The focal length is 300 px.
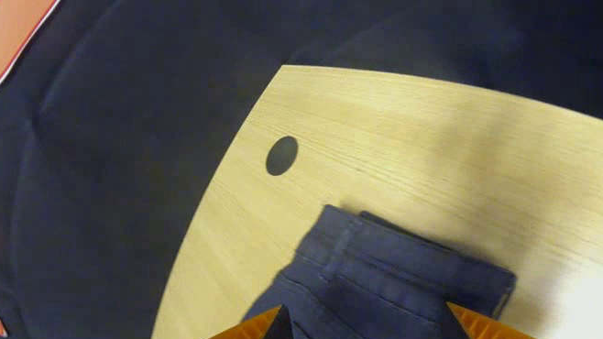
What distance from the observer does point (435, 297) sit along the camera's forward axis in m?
0.16

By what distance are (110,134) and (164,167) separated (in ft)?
0.36

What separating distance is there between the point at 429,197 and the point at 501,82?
623 millimetres

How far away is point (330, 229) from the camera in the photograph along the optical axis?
24.2cm

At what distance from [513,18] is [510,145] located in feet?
1.83

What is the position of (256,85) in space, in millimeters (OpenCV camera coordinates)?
(-79, -158, 470)

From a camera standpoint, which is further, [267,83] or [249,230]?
[267,83]

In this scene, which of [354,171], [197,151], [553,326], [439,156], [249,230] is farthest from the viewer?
[197,151]

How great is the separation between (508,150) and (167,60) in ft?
1.38

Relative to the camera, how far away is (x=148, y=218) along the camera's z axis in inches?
17.23

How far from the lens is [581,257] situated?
10.8 cm

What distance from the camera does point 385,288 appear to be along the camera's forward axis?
184 mm

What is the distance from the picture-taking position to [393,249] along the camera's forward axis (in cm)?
19.5

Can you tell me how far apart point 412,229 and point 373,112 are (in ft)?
0.48

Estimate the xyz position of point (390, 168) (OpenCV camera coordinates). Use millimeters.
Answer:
(77, -2, 246)

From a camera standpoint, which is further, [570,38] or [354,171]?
[570,38]

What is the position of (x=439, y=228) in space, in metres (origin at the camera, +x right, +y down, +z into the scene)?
(0.099, 0.048, 0.192)

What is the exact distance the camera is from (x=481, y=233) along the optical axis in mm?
168

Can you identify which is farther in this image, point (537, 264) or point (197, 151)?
point (197, 151)

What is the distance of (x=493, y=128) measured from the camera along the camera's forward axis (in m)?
0.19

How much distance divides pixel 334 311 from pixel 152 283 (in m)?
0.43

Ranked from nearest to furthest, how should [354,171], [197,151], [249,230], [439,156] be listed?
[439,156] → [354,171] → [249,230] → [197,151]

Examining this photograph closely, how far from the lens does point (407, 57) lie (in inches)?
21.70
